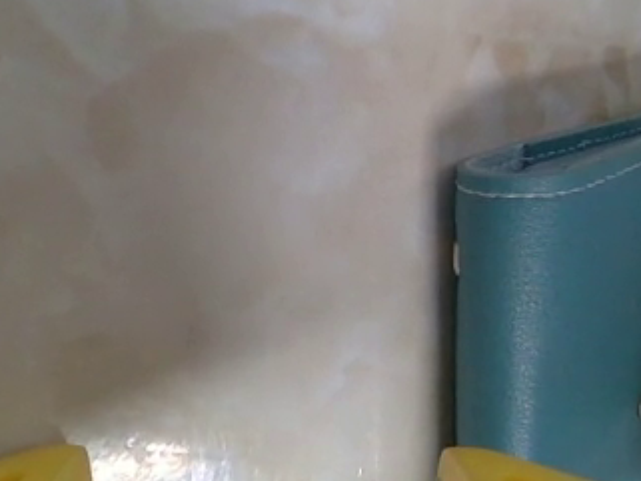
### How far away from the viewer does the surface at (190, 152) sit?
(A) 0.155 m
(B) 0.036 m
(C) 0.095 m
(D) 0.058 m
C

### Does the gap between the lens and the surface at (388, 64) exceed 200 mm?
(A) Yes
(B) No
B

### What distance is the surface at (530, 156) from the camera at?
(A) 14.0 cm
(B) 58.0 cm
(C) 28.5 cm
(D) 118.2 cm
A

